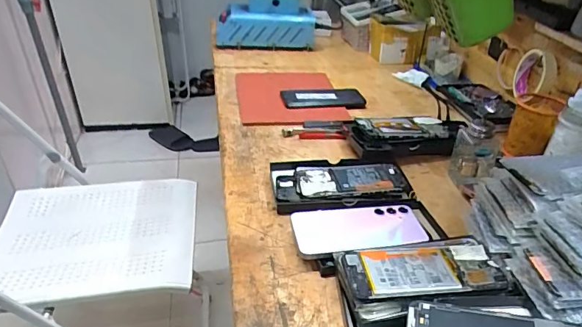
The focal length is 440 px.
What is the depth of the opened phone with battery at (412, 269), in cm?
46.9
